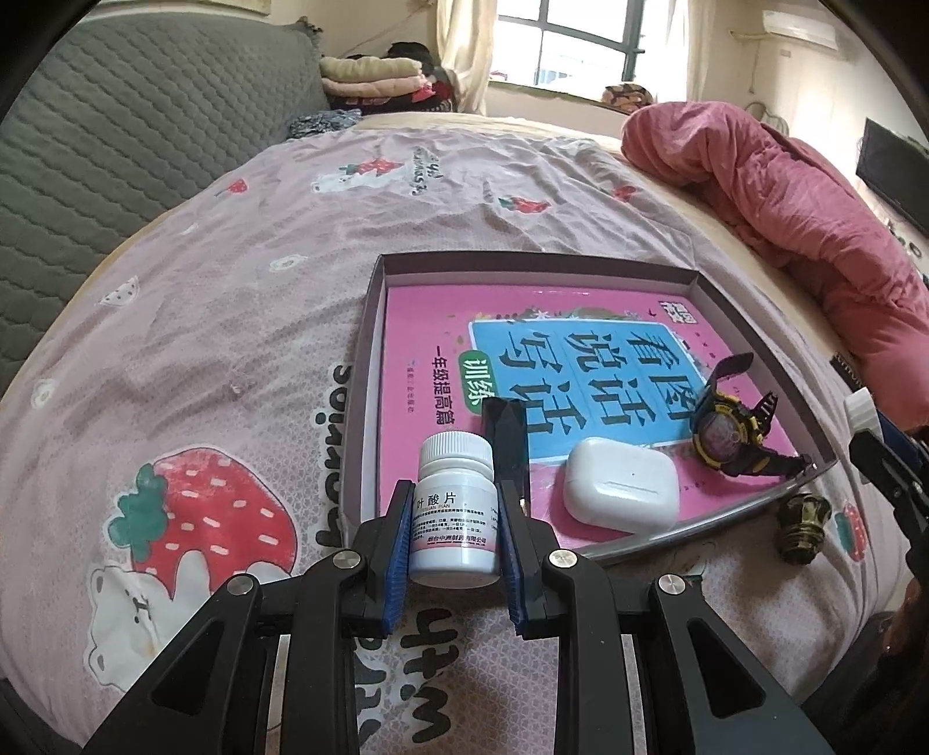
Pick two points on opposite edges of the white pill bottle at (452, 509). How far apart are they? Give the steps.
Real size ≈ 2.5 cm
Edge pixels: (413, 509), (497, 509)
Size in the image = 497 - 413 = 84 px
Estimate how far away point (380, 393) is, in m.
0.200
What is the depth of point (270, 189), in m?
0.433
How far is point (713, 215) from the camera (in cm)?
62.3
